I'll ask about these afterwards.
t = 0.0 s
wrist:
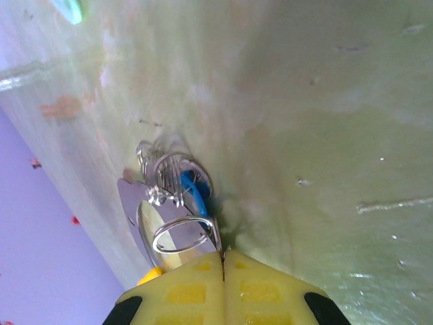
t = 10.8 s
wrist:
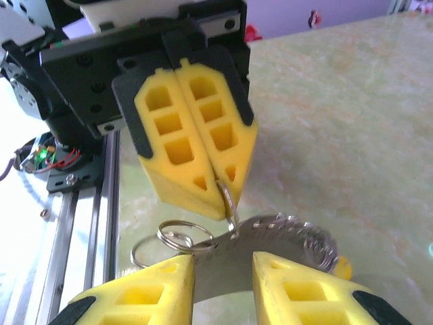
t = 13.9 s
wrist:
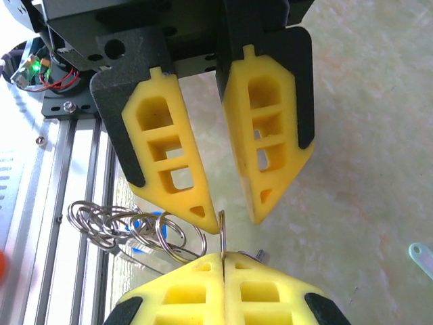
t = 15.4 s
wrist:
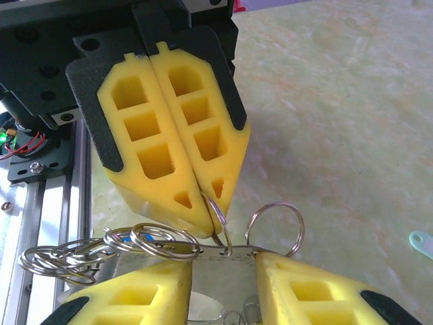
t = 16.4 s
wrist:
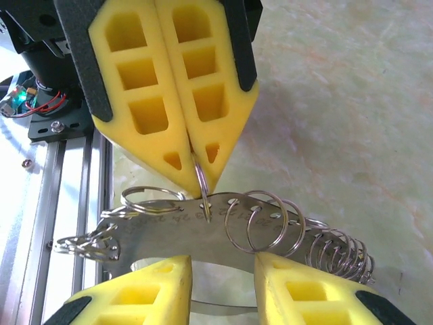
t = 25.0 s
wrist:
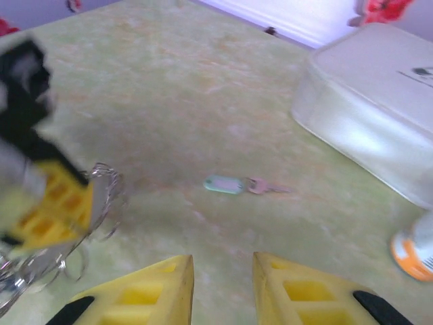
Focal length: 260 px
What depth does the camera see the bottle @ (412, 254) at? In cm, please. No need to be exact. 26 centimeters.
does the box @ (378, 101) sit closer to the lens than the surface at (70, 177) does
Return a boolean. False
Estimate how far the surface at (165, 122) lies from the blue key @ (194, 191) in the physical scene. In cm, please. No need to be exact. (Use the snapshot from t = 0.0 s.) 3 centimeters.
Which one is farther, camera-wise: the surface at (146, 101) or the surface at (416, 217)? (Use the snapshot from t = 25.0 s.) The surface at (146, 101).
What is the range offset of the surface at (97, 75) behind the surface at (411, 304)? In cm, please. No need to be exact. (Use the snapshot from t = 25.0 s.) 19 centimeters.
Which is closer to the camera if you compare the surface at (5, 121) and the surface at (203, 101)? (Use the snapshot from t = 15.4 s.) The surface at (203, 101).
